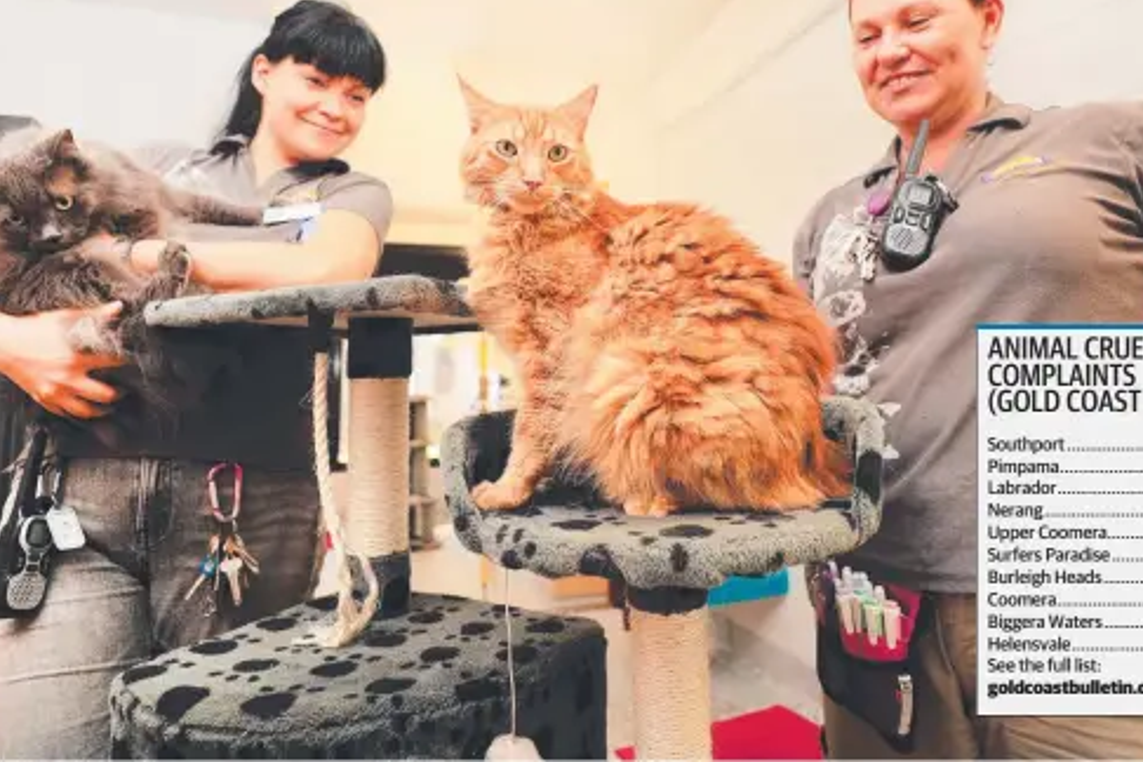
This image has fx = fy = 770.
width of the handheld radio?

~2.3 inches.

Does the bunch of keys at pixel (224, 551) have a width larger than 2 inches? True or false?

True.

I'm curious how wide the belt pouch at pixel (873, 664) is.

~4.7 inches.

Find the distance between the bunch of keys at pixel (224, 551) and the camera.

~38.9 inches.

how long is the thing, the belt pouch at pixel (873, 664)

~8.5 inches.

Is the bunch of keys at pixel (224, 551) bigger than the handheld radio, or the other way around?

The bunch of keys.

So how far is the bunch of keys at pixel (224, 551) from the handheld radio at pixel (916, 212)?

~36.8 inches.

